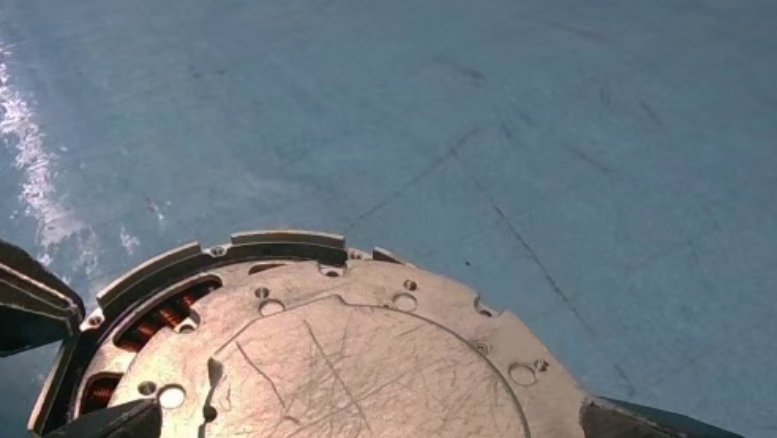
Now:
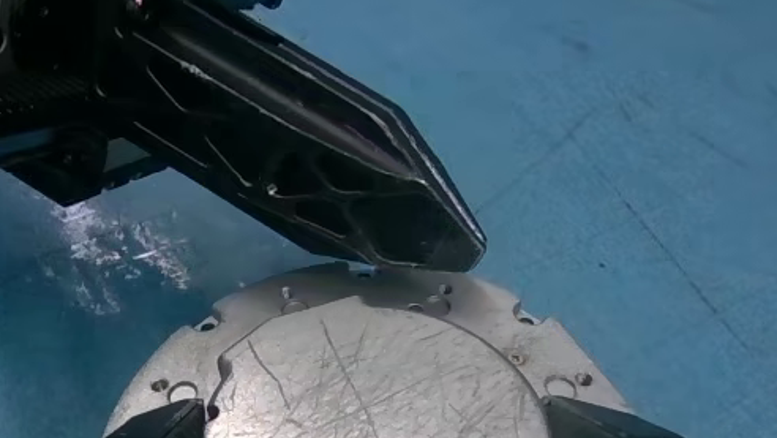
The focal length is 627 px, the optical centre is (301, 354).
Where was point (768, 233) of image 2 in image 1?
[624, 230]
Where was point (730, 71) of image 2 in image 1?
[607, 91]
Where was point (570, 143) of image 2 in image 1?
[452, 158]
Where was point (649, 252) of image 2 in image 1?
[512, 250]
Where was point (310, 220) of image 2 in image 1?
moved
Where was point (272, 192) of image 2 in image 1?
moved
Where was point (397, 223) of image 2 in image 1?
moved
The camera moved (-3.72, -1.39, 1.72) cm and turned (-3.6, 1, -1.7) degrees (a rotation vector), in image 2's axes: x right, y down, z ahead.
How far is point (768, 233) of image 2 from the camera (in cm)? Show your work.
Match in image 1: (624, 230)
Lens distortion: small
With the camera's turn undone = (624, 230) rotated by (3.6, -1, 1.7) degrees = (619, 199)
Disparity in x = 619 - 768 = -149 px
Pixels from centre = 619 - 301 = 318 px
Depth = (focal length · move right - pixels from centre · move ahead) / disparity = (627 · (-3.72) - 318 · 1.72) / (-149) = (-2332.44 - 546.96) / (-149) = -2879.4 / (-149) = 19.3 cm
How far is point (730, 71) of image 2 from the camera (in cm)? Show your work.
Match in image 1: (607, 91)
Lens distortion: small
With the camera's turn undone = (607, 91) rotated by (3.6, -1, 1.7) degrees = (610, 55)
Disparity in x = 610 - 730 = -120 px
Pixels from centre = 610 - 301 = 309 px
Depth = (focal length · move right - pixels from centre · move ahead) / disparity = (627 · (-3.72) - 309 · 1.72) / (-120) = (-2332.44 - 531.48) / (-120) = -2863.92 / (-120) = 23.9 cm
